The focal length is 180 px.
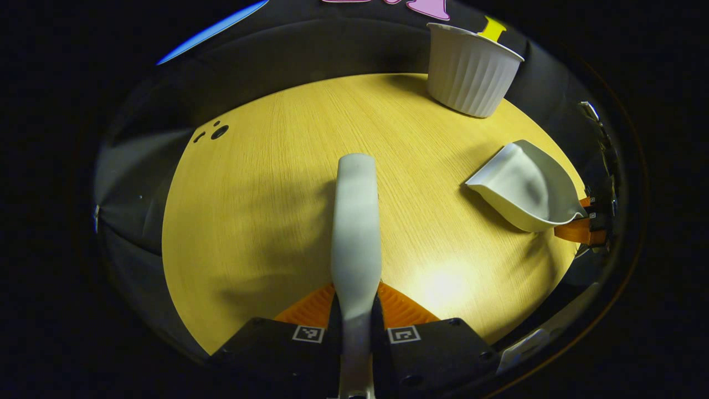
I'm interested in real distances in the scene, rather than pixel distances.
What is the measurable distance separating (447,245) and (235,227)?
266 mm

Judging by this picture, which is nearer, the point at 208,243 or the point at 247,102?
the point at 208,243

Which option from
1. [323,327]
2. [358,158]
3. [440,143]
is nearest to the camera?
[323,327]

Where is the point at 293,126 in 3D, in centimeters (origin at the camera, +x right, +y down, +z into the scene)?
(-10.6, -15.5, 27.3)

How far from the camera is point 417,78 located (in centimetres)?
36.3

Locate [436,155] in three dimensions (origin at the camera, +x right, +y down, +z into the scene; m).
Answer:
(0.121, -0.080, 0.231)

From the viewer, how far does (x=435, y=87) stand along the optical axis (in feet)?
0.923

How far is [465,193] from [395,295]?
0.562ft

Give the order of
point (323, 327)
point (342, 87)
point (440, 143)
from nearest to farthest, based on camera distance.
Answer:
1. point (323, 327)
2. point (440, 143)
3. point (342, 87)

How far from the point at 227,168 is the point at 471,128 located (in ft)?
1.483

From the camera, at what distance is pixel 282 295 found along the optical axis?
16.1cm

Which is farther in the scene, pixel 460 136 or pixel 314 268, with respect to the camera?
pixel 460 136

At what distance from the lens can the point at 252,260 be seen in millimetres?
179

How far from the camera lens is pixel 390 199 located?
0.668 feet

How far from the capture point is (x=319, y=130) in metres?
0.263

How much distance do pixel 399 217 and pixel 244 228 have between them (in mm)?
194

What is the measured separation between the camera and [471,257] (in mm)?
165

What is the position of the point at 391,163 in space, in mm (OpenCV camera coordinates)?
(49, -61, 226)

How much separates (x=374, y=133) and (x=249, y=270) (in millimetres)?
277

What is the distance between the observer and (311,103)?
304 millimetres

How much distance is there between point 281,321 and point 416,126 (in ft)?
1.064

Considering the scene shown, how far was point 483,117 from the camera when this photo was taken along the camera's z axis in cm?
27.7

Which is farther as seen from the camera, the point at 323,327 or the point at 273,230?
the point at 273,230
